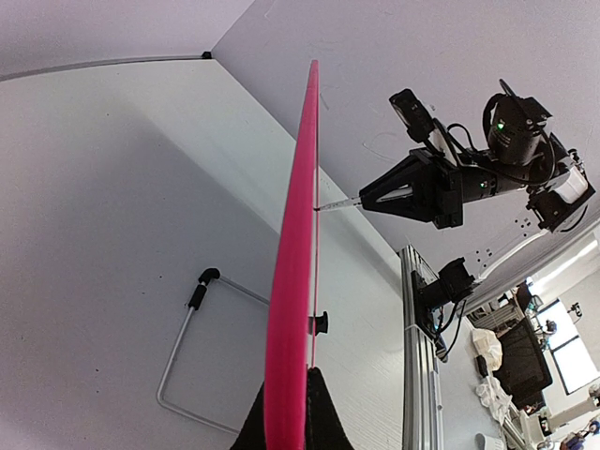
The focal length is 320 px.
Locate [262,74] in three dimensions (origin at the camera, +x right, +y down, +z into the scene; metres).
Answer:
(-0.070, -0.357, 0.727)

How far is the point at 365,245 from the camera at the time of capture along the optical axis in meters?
0.68

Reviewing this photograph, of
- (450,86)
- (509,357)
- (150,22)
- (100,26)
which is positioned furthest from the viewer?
(509,357)

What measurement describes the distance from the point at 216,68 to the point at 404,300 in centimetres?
67.9

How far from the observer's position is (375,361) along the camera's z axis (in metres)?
0.45

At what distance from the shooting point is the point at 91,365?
0.19m

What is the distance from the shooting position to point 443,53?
594mm

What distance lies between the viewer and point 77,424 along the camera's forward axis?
0.500ft

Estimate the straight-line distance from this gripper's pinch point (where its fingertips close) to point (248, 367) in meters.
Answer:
0.22

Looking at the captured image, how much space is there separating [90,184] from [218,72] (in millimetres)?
500

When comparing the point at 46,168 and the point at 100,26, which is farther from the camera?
the point at 100,26

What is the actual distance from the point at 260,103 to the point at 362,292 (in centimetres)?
51.0

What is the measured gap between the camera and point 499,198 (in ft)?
2.25

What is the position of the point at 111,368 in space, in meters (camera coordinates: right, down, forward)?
(-0.136, 0.112, 0.197)

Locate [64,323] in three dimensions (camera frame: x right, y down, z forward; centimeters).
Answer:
(-17.0, 7.8, 18.9)

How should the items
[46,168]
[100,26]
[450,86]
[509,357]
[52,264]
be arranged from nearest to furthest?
[52,264] < [46,168] < [100,26] < [450,86] < [509,357]

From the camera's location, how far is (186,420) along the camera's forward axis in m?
0.21

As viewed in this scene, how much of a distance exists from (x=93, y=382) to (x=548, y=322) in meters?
4.45

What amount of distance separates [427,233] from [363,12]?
1.863ft

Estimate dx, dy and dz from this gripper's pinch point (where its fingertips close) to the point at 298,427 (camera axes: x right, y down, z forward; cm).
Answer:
(0.2, -1.1, -3.8)

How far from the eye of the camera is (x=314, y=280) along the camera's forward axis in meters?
0.46

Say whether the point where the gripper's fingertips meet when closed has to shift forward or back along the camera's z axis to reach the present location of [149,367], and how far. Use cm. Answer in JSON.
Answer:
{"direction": "forward", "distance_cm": 12.7}

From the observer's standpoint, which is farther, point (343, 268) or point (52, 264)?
point (343, 268)

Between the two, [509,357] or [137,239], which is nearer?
[137,239]

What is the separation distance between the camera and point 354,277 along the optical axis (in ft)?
1.83

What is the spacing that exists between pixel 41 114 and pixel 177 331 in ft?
0.91

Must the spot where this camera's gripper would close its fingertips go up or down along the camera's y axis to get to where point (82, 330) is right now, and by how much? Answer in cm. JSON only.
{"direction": "down", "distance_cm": 3.1}
